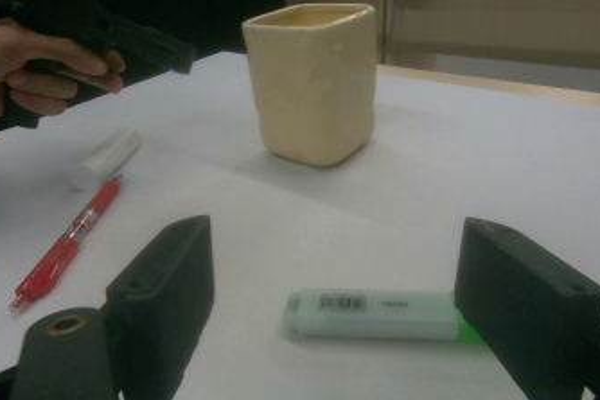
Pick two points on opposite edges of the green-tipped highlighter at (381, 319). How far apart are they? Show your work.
Actual size ≈ 2.2 cm
Edge pixels: (381, 337), (383, 291)
Size in the image = √((383 - 381)² + (337 - 291)²) = 46 px
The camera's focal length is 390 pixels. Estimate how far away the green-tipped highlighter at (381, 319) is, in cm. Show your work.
Distance = focal length × actual size / size in the image = 390 × 2.2 / 46 = 18.7 cm
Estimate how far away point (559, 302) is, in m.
0.07
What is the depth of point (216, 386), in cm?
18.1
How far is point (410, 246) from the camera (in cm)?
24.3
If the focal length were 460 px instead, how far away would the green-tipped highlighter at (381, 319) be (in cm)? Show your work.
Distance = focal length × actual size / size in the image = 460 × 2.2 / 46 = 22.0 cm
